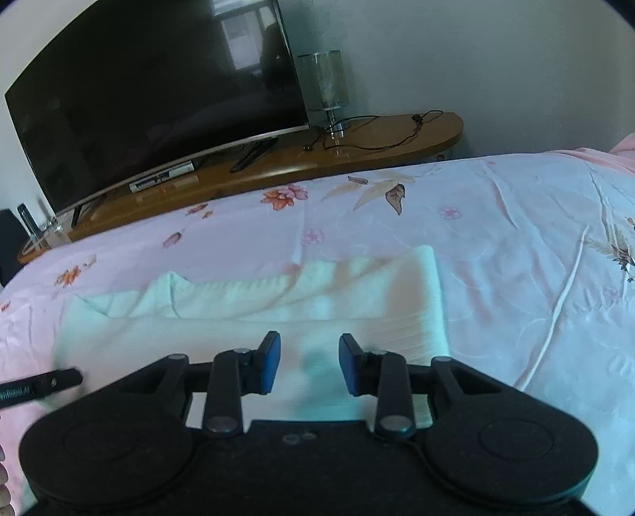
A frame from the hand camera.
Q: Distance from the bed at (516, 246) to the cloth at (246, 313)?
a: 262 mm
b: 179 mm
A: a
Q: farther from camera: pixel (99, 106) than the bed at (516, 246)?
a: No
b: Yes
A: b
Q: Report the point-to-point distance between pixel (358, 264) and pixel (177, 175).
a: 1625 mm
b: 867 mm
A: b
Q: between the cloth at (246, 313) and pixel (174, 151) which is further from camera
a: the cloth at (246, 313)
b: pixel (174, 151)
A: b
